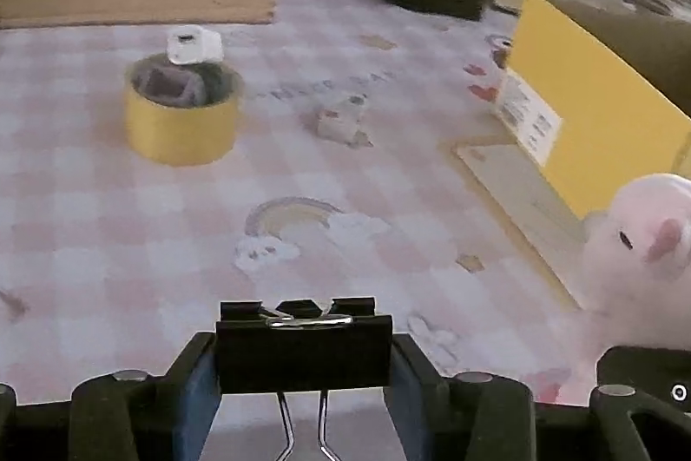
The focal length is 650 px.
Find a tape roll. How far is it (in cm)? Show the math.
Pixel: (176, 137)
Endpoints: (125, 103), (237, 120)
Size in the image = sqrt((237 - 125)^2 + (120 - 103)^2) = 113 px
Physical size: about 7.6 cm
Distance from the camera = focal length * physical size / size in the image = 650 * 7.6 / 113 = 43.7 cm
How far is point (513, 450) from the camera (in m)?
0.076
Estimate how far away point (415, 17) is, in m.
0.731
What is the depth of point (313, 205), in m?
0.416
